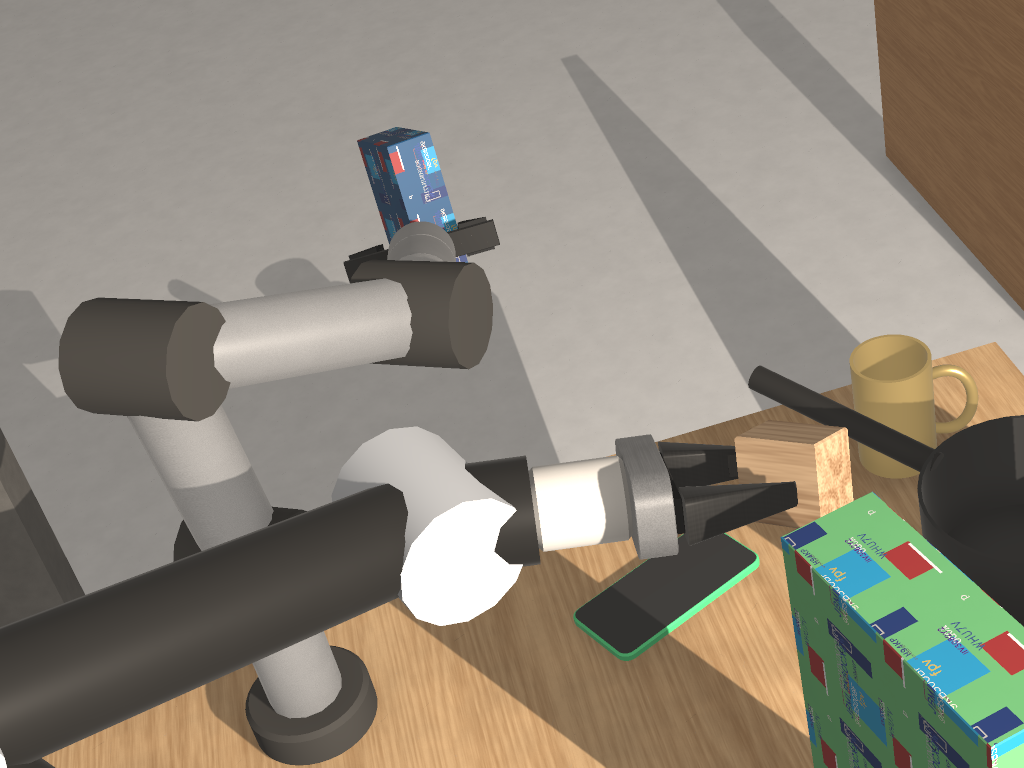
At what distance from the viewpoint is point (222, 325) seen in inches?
42.28

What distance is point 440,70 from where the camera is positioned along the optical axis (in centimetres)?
393.1

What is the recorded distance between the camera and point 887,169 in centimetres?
314.6

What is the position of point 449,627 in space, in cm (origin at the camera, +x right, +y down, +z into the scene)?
(-5.3, 20.7, 136.0)

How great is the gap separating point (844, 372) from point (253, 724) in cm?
161.8

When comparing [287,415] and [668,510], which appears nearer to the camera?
[668,510]

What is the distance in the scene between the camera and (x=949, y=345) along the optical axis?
2670 millimetres

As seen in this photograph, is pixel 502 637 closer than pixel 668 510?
No

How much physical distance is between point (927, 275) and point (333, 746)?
73.58 inches

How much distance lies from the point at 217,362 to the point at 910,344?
0.620 m

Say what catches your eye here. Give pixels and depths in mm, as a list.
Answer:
- phone (664,594): 1327 mm

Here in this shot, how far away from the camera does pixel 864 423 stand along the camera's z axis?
1.297 meters

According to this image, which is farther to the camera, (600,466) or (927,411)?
(927,411)

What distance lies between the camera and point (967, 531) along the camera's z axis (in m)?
1.319

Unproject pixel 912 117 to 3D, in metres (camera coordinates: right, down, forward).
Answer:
(0.741, -0.493, 2.963)

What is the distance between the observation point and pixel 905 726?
879 mm

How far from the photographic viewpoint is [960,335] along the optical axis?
2.685 m

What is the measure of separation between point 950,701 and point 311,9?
3.872m
